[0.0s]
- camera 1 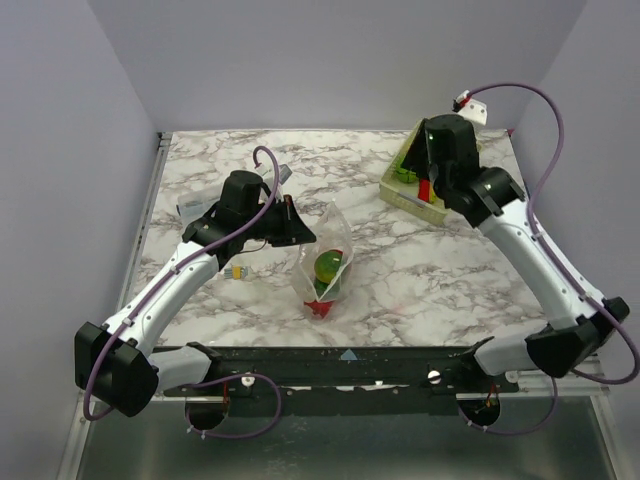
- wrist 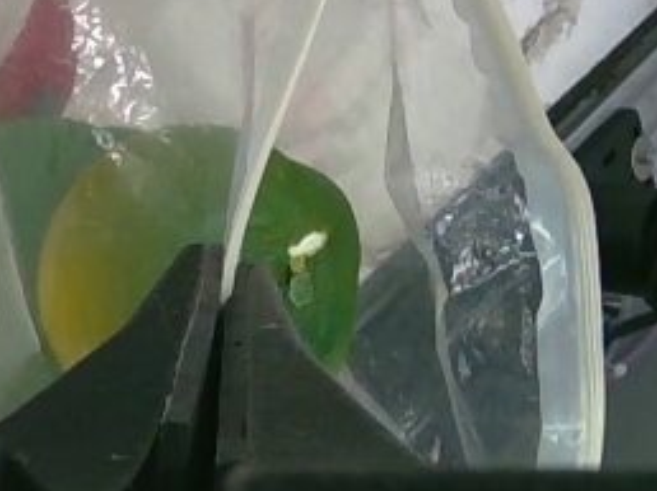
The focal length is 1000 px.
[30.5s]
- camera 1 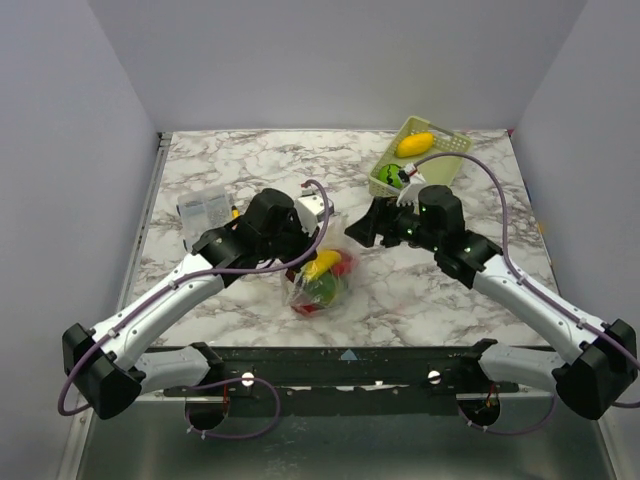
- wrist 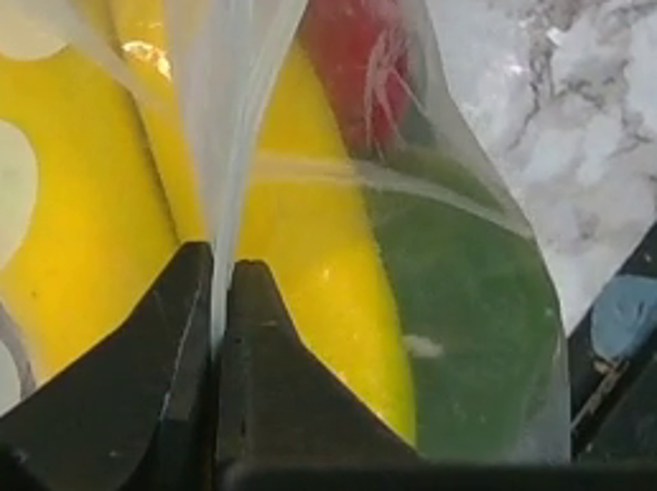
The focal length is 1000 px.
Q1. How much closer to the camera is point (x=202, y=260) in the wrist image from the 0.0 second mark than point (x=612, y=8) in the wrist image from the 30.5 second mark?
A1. 22.8 centimetres

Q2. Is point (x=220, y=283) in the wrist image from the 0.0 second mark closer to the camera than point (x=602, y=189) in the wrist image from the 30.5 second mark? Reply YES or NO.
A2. YES

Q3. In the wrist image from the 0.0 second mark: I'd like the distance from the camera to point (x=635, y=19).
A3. 65.2 centimetres

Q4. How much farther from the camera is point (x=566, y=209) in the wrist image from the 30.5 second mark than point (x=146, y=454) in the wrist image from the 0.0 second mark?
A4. 29.4 centimetres

